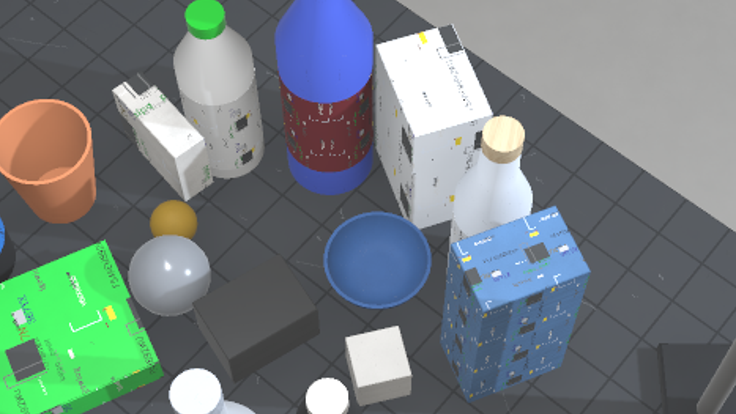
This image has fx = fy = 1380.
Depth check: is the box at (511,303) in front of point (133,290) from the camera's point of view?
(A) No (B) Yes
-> (B) Yes
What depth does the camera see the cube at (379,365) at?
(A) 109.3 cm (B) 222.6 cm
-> (A) 109.3 cm
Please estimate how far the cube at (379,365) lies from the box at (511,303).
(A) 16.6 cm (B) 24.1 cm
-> (A) 16.6 cm
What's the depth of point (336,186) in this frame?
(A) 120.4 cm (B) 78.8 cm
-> (A) 120.4 cm
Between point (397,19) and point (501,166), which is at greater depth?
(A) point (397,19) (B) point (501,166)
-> (A) point (397,19)
